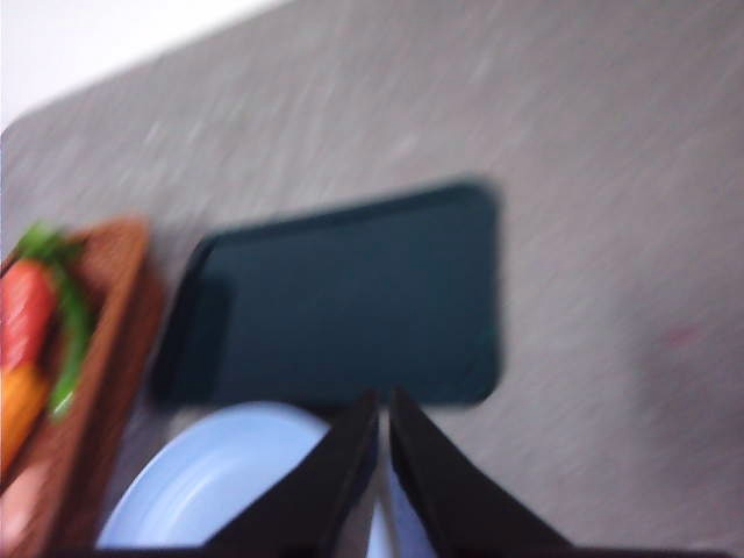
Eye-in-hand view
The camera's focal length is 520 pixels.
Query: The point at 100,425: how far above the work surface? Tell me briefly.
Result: Its height is 1.2 in.
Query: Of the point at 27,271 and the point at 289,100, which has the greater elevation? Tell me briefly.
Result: The point at 27,271 is higher.
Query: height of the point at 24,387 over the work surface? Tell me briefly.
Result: Its height is 1.3 in.
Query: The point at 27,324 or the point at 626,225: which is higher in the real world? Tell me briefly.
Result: It's the point at 27,324.
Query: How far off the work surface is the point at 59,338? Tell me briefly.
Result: Its height is 0.7 in.
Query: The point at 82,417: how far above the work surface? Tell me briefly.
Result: Its height is 2.2 in.
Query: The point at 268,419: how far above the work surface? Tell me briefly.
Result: It's 1.0 in up.
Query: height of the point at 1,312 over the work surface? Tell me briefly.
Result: Its height is 2.4 in.
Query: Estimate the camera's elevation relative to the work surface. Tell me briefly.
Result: It's 10.6 in up.
